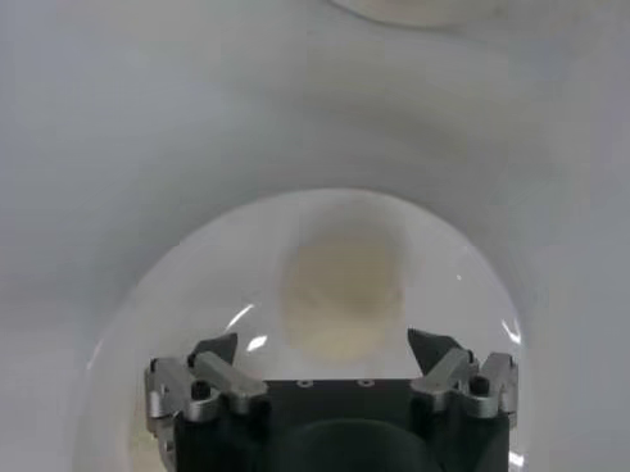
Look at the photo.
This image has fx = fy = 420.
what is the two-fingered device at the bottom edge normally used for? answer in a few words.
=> gripping and picking things up
At what distance from the camera does the surface at 440,26 appear? A rough figure will do.
=> Estimated at 12 inches.
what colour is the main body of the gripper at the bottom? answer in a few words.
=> black
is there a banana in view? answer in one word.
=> no
